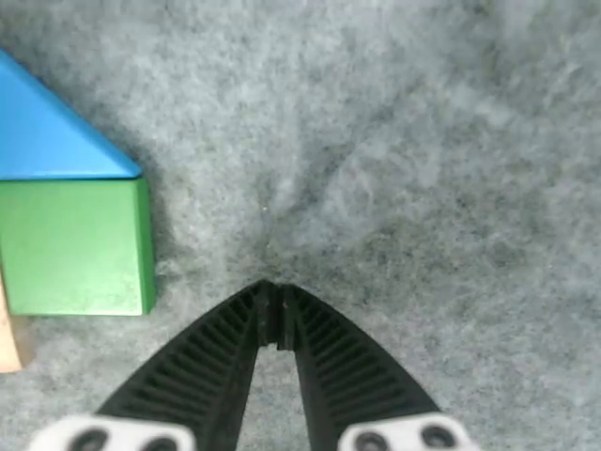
**Question:** What's the distance from my viewpoint to point (65, 61)?
**Answer:** 102 mm.

**Question:** camera to point (103, 20) distance pls
**Answer:** 99 mm.

**Question:** Guess how far point (576, 245) is from the lens.
**Answer:** 114 mm.

**Question:** How far off is point (92, 169) from whoever took this picture?
**Answer:** 101 mm.

